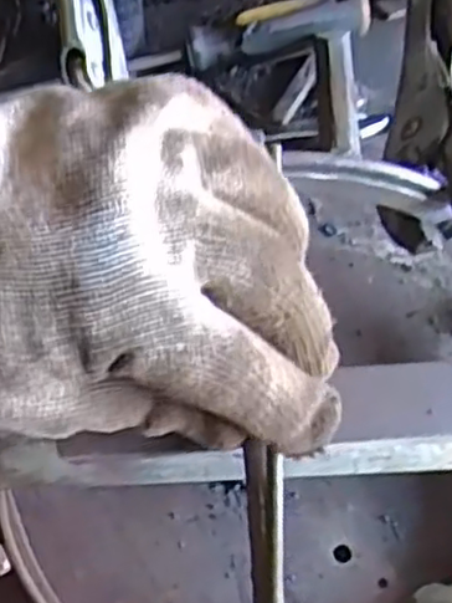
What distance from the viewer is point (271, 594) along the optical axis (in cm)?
27.1

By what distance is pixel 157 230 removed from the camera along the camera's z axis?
21.1cm

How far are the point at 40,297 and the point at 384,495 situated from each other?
0.221 metres

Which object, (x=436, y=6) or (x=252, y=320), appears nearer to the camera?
(x=252, y=320)

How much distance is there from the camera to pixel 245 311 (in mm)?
227

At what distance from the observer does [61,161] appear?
21.5 cm

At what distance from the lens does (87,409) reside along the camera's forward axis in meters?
0.235

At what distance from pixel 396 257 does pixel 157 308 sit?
25.2cm

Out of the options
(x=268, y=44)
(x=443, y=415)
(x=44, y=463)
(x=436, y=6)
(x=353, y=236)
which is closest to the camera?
(x=443, y=415)

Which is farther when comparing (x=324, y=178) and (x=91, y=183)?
(x=324, y=178)

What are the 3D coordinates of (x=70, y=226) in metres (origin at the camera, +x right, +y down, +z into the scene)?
(-0.038, -0.018, 0.205)

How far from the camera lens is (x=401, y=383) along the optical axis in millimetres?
290

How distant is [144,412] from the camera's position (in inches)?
9.56

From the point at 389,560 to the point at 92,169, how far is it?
23.0 centimetres

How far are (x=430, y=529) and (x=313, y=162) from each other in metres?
0.167

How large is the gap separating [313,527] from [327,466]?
3.7 cm

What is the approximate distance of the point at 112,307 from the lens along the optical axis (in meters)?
0.202

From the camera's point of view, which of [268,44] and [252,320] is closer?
[252,320]

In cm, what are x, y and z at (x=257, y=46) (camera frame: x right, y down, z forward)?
(1.7, -14.6, 50.0)

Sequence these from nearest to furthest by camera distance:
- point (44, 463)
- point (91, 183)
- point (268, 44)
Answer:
point (91, 183)
point (44, 463)
point (268, 44)

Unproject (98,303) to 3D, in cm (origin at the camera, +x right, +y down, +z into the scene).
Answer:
(-3.1, 0.1, 20.1)

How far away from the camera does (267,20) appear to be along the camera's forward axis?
49.6 centimetres

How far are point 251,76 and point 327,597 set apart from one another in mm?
315
